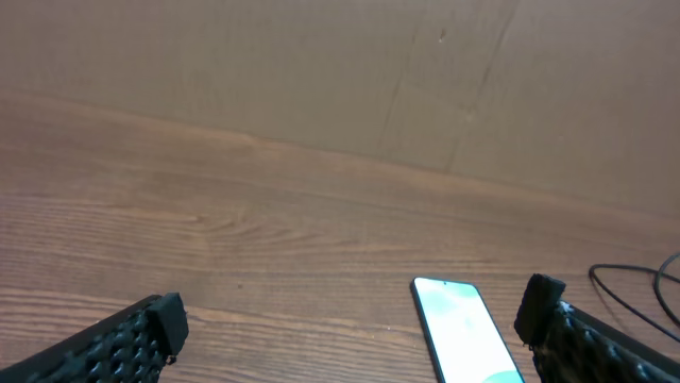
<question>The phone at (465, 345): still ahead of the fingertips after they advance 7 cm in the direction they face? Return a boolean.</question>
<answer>True</answer>
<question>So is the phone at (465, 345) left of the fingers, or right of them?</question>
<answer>Right.</answer>
